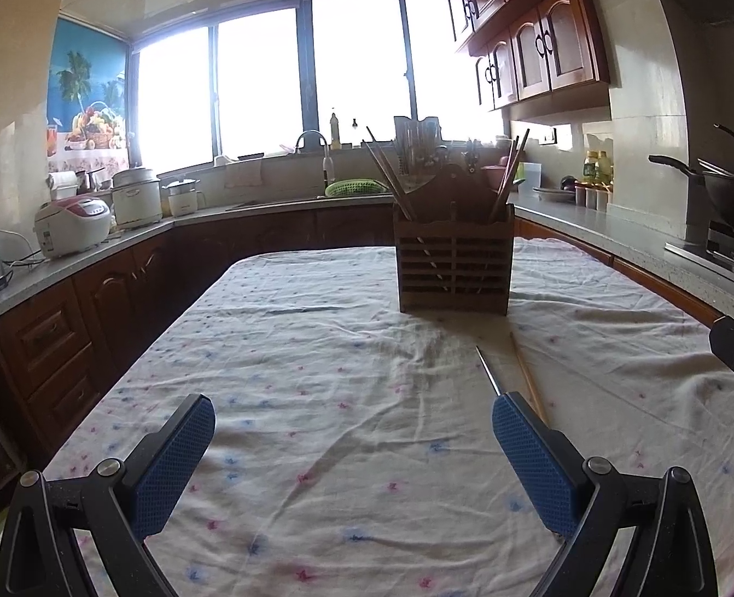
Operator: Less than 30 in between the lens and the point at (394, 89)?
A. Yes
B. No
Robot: B. No
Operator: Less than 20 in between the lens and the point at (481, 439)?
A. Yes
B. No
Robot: A. Yes
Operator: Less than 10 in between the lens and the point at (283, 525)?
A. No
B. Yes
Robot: B. Yes
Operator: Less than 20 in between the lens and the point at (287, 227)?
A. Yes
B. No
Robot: B. No
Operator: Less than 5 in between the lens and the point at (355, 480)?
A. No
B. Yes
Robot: A. No
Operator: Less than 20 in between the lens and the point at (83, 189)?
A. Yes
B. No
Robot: B. No
